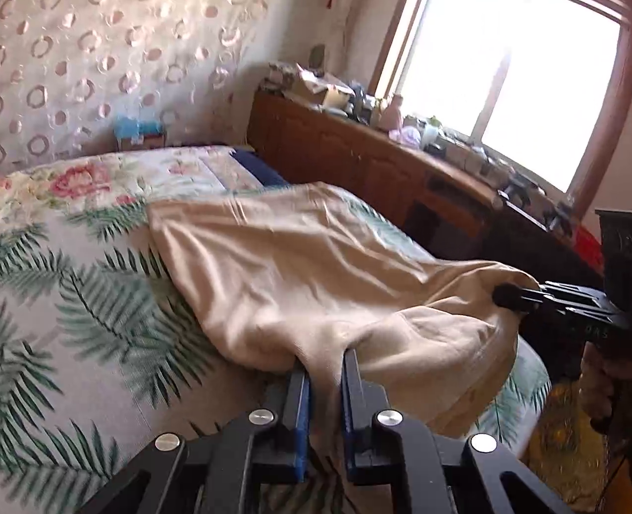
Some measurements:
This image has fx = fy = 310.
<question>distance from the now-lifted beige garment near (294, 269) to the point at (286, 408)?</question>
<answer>21.6 cm</answer>
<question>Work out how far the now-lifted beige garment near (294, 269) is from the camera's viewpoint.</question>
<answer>29.1 cm</answer>
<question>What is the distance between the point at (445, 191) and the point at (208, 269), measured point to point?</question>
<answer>124.2 cm</answer>
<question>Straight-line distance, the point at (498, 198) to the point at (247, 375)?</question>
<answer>71.9 cm</answer>
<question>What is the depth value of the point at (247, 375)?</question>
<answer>21.2 cm</answer>
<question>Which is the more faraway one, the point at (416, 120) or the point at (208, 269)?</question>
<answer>the point at (416, 120)</answer>
